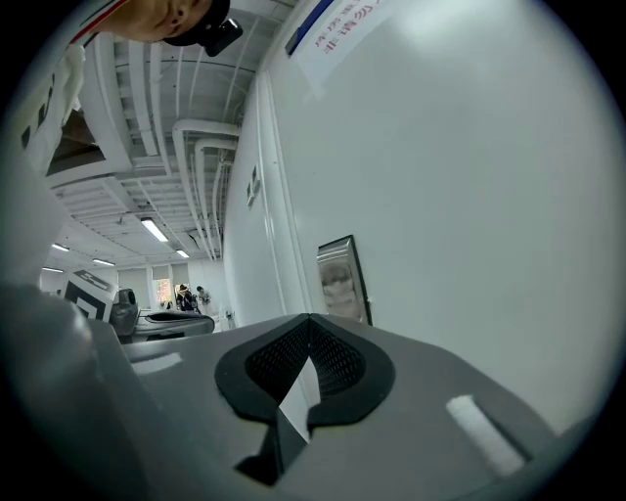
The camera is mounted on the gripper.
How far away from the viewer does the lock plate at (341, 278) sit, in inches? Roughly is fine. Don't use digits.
Seven inches

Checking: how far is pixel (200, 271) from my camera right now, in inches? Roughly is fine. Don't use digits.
One hundred thirty-three inches

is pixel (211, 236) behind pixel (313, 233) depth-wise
Yes

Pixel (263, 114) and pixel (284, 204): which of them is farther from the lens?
Pixel (263, 114)

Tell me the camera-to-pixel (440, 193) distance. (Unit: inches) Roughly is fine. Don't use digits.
Four inches

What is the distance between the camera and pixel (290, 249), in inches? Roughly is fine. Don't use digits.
Twelve inches

